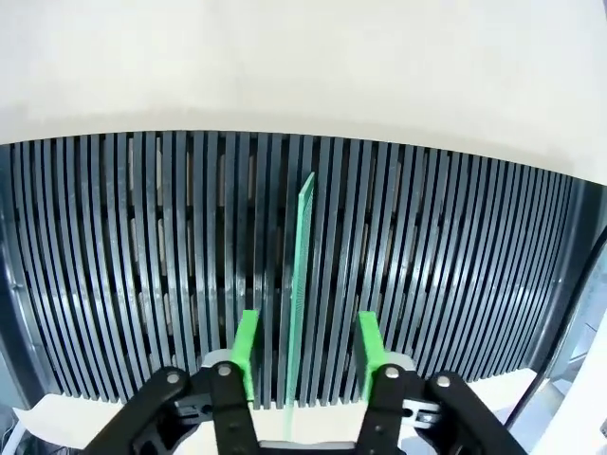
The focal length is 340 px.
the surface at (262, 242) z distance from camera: 18 cm
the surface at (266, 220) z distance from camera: 18 cm
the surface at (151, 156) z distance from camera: 16 cm
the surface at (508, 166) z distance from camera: 19 cm
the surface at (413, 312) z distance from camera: 21 cm
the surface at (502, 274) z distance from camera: 22 cm
